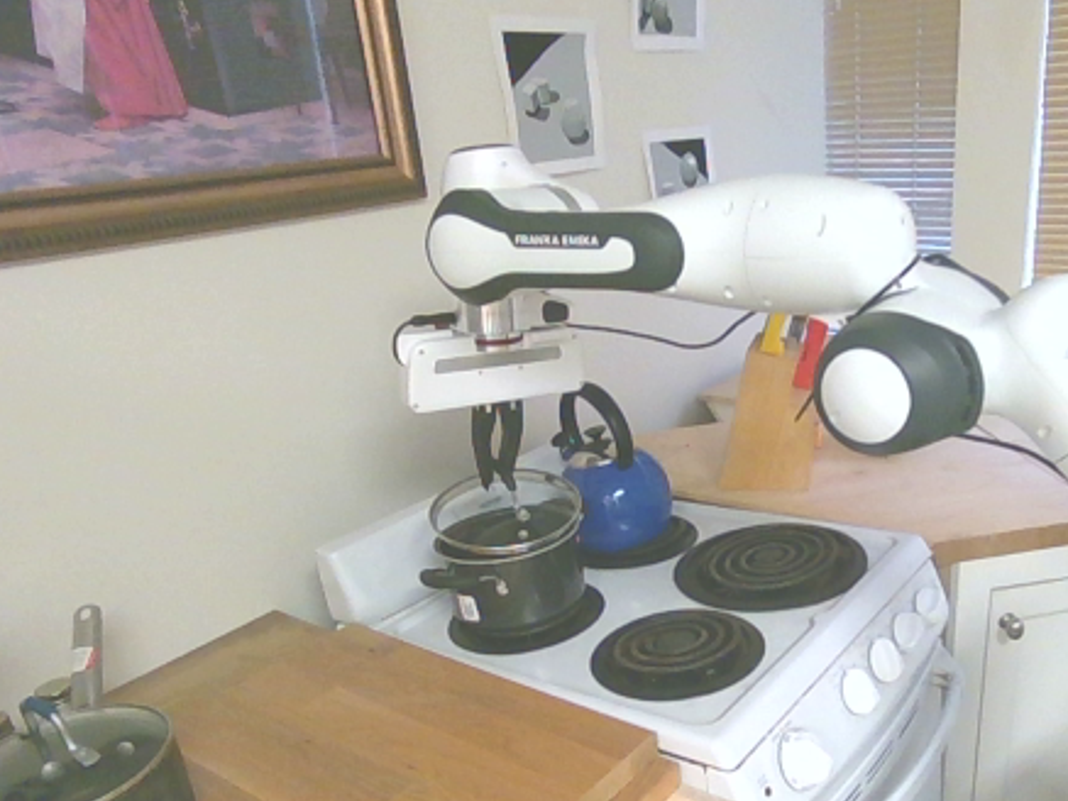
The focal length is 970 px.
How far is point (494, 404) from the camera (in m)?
1.04
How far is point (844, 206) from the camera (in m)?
0.71
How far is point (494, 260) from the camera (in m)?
0.82
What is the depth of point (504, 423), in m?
1.05
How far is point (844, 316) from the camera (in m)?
0.76
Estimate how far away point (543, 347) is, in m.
1.04
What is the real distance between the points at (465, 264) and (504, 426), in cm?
25.2
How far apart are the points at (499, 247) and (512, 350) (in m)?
0.21
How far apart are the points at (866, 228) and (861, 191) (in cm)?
3.3
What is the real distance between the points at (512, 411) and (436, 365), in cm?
10.1
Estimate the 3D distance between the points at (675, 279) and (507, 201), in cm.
18.4
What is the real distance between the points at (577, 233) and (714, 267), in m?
0.12
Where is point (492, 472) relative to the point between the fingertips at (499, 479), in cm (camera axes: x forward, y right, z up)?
-2.0, -0.4, 0.7
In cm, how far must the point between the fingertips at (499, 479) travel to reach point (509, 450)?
4.0
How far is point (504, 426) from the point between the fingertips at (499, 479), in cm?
6.7
